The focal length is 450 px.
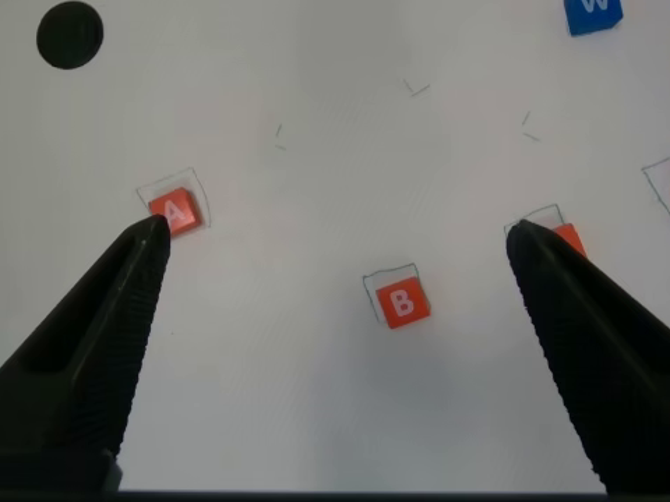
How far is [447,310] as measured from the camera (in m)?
0.33

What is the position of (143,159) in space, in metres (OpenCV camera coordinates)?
(-0.152, -0.073, 0.346)

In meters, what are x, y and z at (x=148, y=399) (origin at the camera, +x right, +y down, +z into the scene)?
(-0.142, 0.113, 0.332)

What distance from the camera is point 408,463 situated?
32.6 cm

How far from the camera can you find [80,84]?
1.152 feet

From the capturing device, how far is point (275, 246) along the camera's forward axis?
339 mm

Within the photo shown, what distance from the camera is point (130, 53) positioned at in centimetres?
35.2

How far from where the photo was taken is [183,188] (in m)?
0.33

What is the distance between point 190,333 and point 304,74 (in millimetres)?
218

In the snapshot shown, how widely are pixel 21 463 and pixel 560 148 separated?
0.37 metres

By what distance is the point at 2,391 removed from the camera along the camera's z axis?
0.219 feet

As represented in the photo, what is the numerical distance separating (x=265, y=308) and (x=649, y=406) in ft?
0.92

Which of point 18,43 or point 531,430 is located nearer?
point 531,430

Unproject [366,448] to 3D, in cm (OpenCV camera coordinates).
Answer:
(2.2, 14.2, 32.7)

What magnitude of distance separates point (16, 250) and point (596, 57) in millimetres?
471

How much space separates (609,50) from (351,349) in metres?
0.29

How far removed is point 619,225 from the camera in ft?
1.10

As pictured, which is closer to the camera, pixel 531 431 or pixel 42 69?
pixel 531 431

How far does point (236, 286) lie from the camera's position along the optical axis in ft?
1.11

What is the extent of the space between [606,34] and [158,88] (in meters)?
0.34
